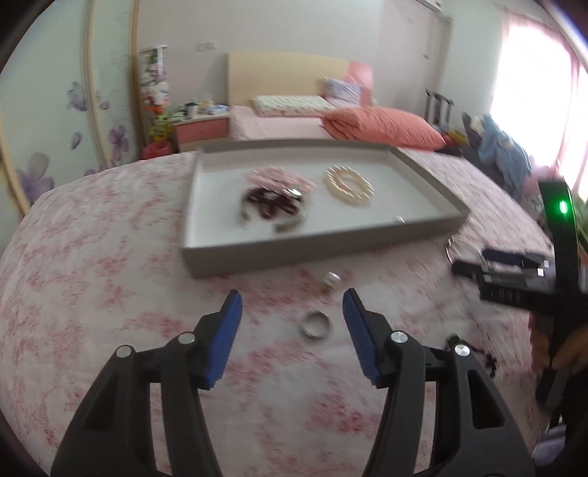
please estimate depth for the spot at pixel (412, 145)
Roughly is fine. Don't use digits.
one thousand one hundred forty-nine millimetres

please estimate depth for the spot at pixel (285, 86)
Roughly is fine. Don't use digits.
one thousand seven hundred eighty-seven millimetres

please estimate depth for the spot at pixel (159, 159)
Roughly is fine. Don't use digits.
three hundred twenty-nine millimetres

